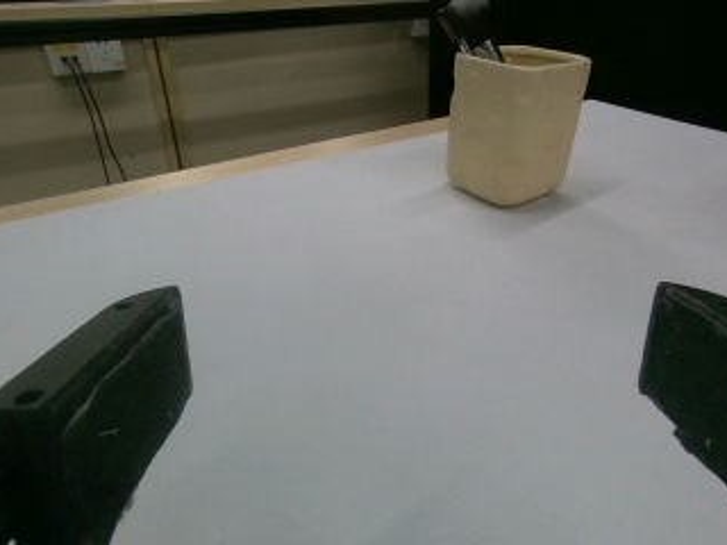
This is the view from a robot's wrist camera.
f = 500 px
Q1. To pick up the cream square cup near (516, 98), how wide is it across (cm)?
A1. Roughly 9.4 centimetres.

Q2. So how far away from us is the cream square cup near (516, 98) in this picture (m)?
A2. Approximately 0.346 metres.

